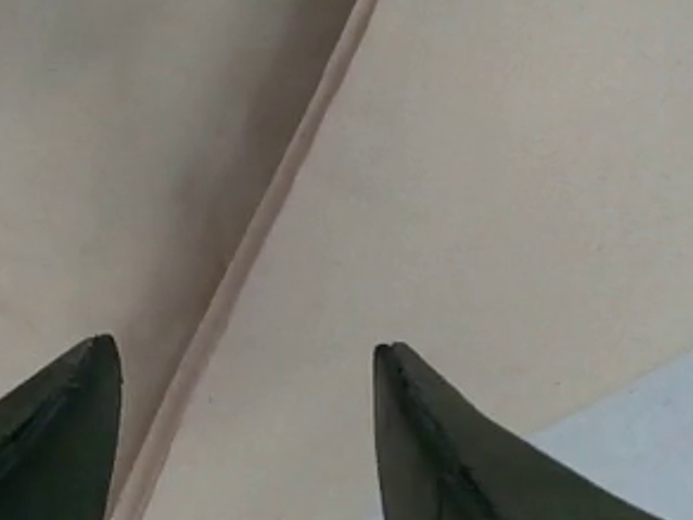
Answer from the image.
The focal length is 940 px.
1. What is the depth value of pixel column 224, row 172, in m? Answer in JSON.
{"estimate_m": 0.251}
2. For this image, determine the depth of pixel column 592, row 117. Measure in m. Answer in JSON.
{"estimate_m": 0.270}
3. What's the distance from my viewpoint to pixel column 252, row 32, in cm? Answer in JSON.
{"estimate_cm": 23.9}
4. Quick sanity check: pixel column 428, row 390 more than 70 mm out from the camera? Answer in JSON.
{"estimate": true}
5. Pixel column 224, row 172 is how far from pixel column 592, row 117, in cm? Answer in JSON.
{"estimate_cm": 10.5}
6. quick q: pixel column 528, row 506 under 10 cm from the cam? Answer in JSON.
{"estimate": true}
